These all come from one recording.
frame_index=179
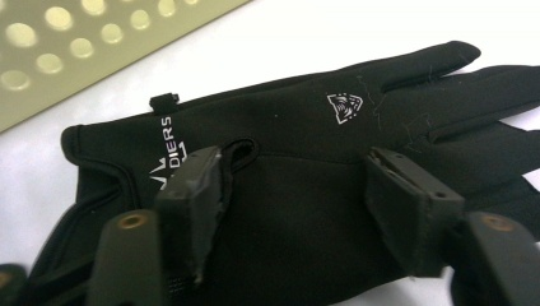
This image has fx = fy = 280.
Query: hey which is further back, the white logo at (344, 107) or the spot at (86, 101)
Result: spot at (86, 101)
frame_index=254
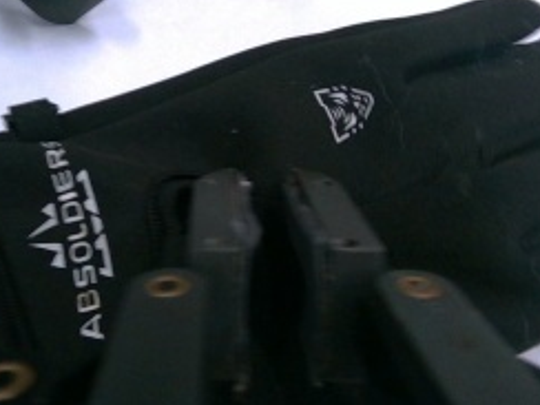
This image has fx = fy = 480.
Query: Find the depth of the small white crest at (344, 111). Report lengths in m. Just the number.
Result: 0.130
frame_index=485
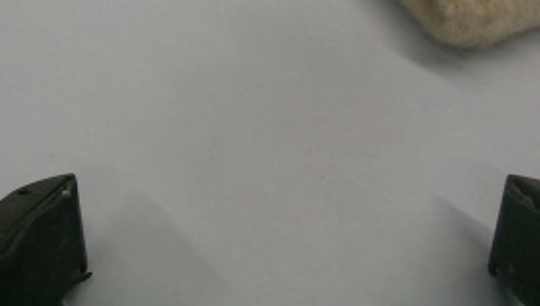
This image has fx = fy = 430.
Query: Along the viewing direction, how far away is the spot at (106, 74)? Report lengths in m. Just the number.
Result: 0.124
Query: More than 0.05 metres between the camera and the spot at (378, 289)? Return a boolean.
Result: True
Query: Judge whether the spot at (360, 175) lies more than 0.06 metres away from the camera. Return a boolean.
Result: True
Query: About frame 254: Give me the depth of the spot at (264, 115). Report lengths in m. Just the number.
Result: 0.120
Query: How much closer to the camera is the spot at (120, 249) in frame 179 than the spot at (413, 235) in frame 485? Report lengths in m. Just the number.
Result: 0.052
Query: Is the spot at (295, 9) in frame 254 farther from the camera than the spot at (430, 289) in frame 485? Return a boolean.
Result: True
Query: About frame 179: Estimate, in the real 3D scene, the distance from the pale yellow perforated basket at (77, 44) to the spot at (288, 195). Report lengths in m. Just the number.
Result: 0.117
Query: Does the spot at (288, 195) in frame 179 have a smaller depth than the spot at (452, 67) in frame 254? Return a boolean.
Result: True
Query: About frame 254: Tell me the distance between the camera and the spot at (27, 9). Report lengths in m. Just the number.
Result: 0.161
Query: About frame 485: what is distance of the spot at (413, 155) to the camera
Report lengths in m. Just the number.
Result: 0.116
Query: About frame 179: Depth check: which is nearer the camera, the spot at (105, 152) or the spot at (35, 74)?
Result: spot at (105, 152)
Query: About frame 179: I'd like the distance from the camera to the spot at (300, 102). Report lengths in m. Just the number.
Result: 0.112
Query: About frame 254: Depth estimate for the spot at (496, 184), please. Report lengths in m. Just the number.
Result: 0.130
